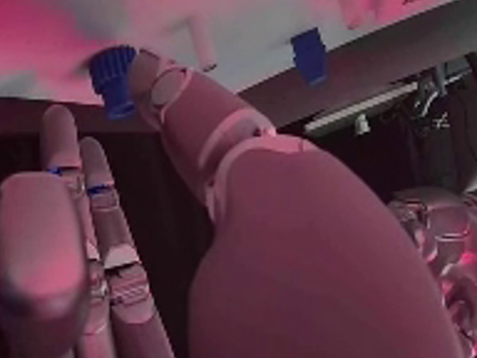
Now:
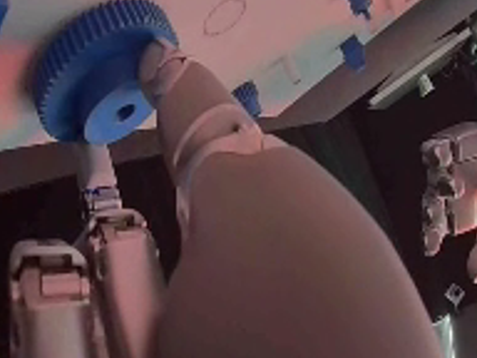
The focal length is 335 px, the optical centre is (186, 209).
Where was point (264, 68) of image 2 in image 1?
[160, 28]
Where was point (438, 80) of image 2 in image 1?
[374, 124]
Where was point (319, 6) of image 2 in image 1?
out of view
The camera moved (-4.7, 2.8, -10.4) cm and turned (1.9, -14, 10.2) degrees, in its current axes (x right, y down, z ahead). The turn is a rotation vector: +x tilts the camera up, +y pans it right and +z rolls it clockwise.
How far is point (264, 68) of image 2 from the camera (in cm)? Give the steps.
Same point in image 1: (160, 28)
Lens distortion: too large to triangulate
Depth ≈ 24.0 cm
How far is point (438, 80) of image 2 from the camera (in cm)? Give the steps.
Same point in image 1: (374, 124)
Lens distortion: too large to triangulate
Depth ≈ 185.2 cm
